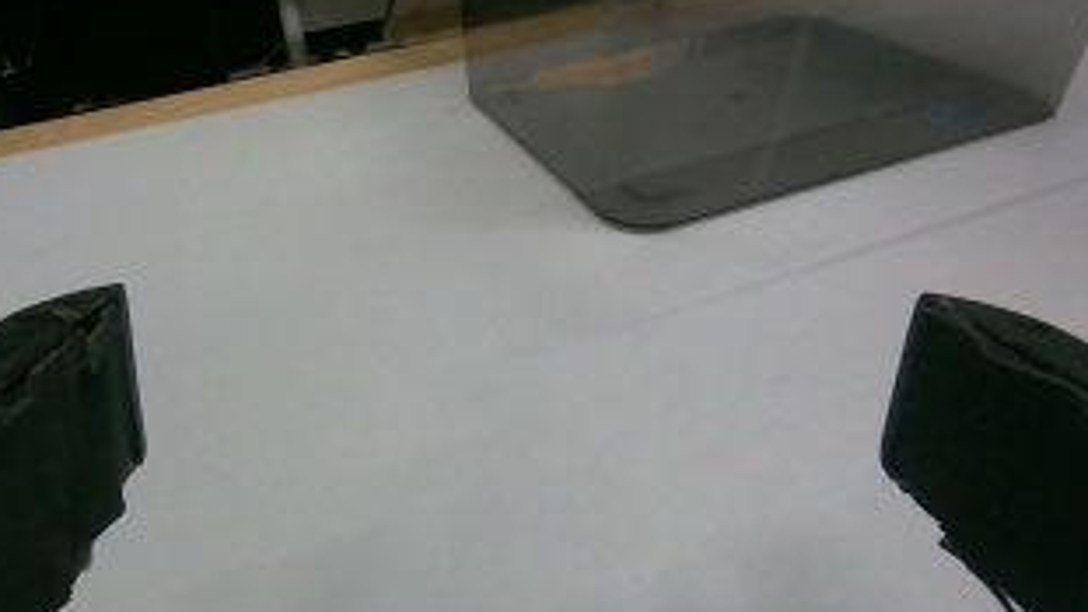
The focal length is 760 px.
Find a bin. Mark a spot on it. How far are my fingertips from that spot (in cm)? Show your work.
Where the fingertips would meet: pixel (505, 341), depth ≈ 11.4 cm
Bin: pixel (750, 64), depth ≈ 25.1 cm
Ahead = object depth - fingertip depth = 25.1 - 11.4 = 13.7 cm
Right of the fingertips ≈ 9.3 cm
Down from the fingertips ≈ -8.3 cm
Total distance = √(ahead² + right² + down²) = √(13.7² + 9.3² + (-8.3)²) = 18.5 cm
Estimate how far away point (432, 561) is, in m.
0.180
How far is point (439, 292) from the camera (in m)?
0.264
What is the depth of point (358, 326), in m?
0.252
